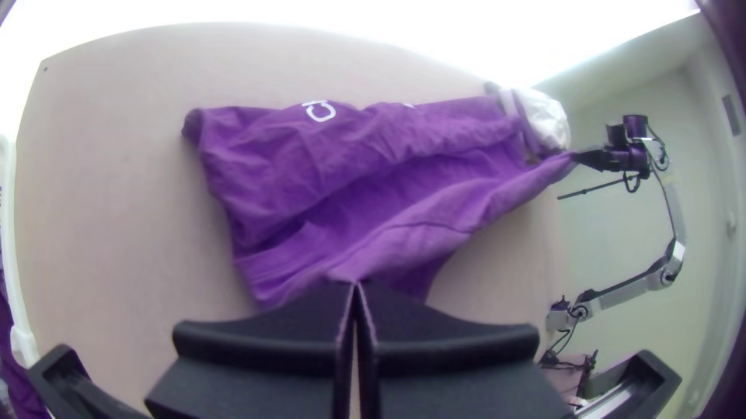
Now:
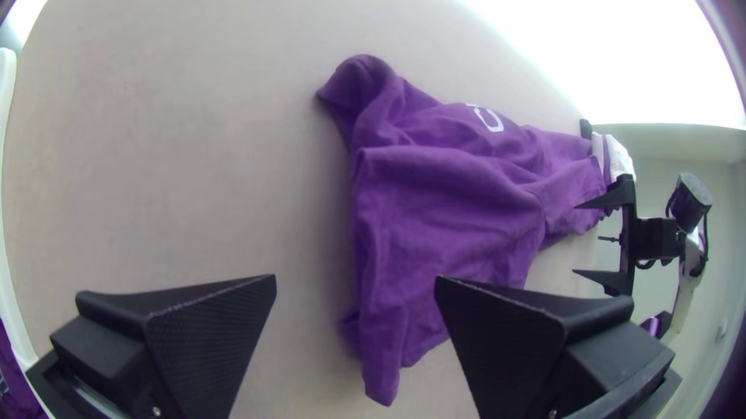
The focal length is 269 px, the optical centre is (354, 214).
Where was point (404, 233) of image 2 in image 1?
[228, 190]
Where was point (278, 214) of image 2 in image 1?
[166, 202]
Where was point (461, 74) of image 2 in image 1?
[296, 83]
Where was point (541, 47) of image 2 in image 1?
[411, 34]
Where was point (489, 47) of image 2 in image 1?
[331, 53]
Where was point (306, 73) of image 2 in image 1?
[175, 119]
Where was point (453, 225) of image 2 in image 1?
[269, 179]
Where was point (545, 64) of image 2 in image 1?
[416, 47]
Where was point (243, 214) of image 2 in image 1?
[147, 205]
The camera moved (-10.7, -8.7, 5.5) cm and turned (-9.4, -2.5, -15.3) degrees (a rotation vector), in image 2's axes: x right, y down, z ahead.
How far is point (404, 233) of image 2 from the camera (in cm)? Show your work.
In image 1: (228, 190)
Lens distortion: too large to triangulate
Estimated depth ≈ 14.2 cm
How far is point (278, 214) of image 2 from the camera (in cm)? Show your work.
In image 1: (166, 202)
Lens distortion: too large to triangulate
Estimated depth ≈ 14.4 cm
